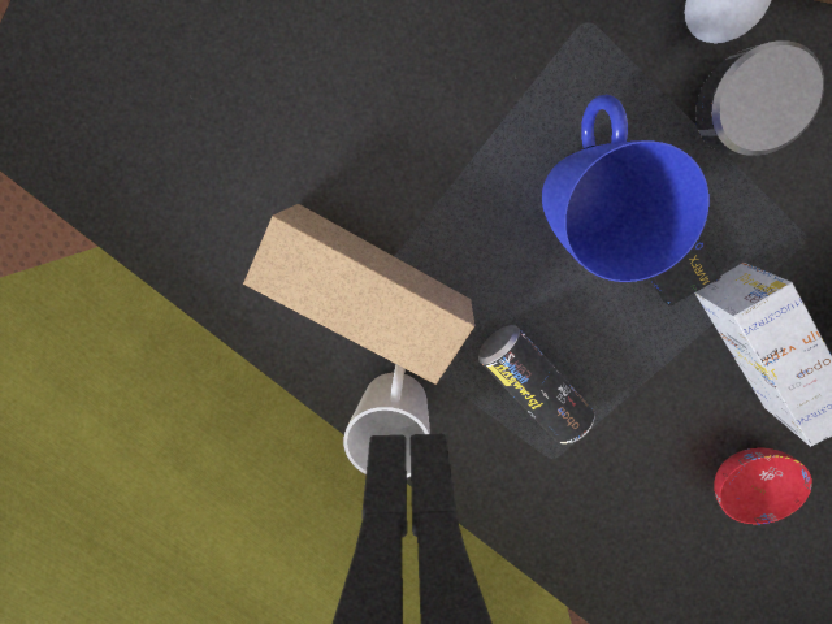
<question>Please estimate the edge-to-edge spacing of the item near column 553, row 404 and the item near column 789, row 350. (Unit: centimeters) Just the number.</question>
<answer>14.8</answer>
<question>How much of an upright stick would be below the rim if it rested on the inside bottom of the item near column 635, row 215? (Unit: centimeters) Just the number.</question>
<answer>12.2</answer>
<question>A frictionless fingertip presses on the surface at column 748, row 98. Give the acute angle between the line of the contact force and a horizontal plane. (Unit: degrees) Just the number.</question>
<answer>90</answer>
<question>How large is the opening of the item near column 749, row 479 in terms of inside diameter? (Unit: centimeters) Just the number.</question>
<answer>9.2</answer>
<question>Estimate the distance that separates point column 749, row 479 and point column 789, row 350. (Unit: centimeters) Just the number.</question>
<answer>21.2</answer>
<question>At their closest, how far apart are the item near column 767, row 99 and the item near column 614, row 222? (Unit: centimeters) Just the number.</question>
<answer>6.5</answer>
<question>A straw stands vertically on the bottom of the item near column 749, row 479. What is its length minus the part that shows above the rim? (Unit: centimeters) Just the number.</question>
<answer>3.0</answer>
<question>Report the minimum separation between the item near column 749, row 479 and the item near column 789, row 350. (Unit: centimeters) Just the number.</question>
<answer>3.6</answer>
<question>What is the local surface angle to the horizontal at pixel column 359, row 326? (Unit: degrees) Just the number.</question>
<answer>0</answer>
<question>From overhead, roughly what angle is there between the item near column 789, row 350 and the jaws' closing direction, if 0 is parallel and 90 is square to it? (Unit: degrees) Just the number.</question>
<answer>53</answer>
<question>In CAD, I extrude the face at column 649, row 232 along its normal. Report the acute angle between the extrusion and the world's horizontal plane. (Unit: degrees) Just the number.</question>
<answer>4</answer>
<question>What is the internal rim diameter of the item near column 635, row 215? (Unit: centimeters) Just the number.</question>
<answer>9.4</answer>
